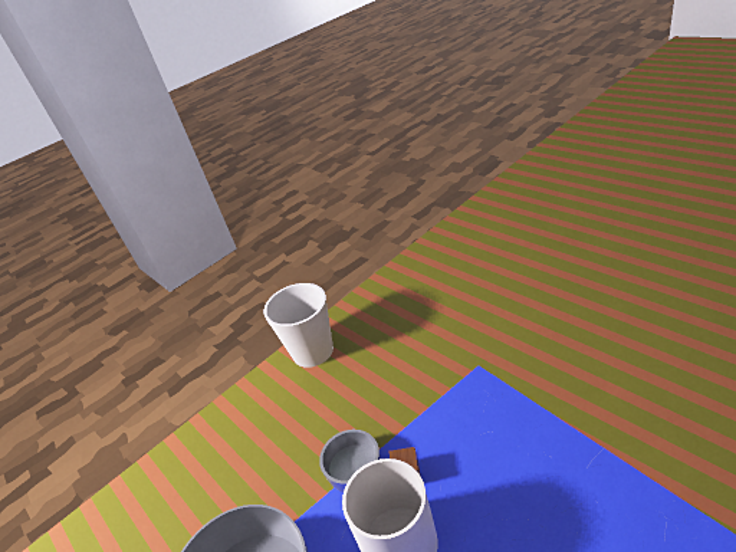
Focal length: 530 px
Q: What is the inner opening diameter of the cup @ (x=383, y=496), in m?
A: About 0.064m.
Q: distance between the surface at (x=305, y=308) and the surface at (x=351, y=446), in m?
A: About 0.198m.
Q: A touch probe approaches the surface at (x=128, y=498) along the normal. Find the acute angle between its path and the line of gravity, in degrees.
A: About 0 degrees.
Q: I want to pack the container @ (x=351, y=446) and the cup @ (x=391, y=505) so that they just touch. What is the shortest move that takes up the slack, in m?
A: About 0.026m.
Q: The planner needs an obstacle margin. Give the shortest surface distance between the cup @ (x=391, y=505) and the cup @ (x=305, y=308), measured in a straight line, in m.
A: About 0.205m.
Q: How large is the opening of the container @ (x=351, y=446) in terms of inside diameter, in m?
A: About 0.055m.
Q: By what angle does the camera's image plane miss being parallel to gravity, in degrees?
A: About 37 degrees.
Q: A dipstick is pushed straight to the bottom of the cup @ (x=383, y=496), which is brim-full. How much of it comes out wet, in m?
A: About 0.078m.
